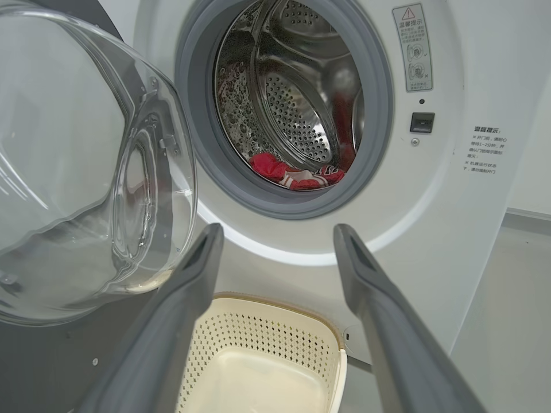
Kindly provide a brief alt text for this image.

A two-fingered gripper faces an open washing machine containing red and white fabric, with a cream basket below.

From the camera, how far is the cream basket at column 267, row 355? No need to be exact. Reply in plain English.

Roughly 20 inches.

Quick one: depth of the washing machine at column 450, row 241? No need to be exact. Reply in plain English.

The washing machine at column 450, row 241 sits about 12 inches away.

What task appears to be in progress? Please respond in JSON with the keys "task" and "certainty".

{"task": "moving laundry between the washing machine and the basket", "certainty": "moderate"}

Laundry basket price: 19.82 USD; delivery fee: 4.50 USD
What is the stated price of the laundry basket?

The stated price of the laundry basket is 19.82 USD.

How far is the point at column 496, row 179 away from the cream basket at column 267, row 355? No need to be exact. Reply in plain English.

Best guess: 18 inches.

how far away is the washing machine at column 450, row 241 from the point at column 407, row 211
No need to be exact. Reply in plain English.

I get 2 inches.

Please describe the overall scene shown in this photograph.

The photograph looks into the open drum of a white front-loading appliance, with its transparent door swung to the left. Red and white fabric lies at the bottom of the metal drum, and a cream perforated basket stands below the opening. Two grey gripper fingers extend into the view from the lower edge.

